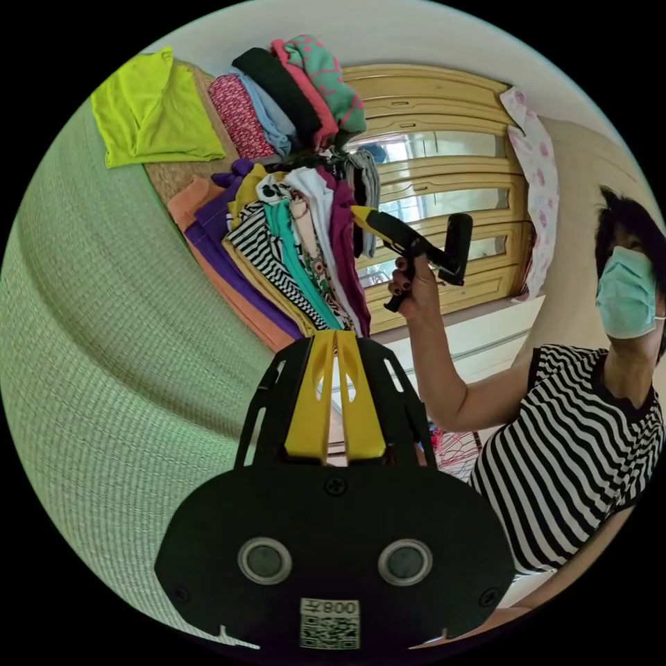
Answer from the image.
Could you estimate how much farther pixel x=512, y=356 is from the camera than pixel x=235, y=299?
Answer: 1659 millimeters
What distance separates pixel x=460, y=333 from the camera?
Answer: 1621 millimeters
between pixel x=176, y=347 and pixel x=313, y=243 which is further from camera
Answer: pixel x=313, y=243
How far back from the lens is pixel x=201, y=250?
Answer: 211 millimeters
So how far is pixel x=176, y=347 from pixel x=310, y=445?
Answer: 218 millimeters
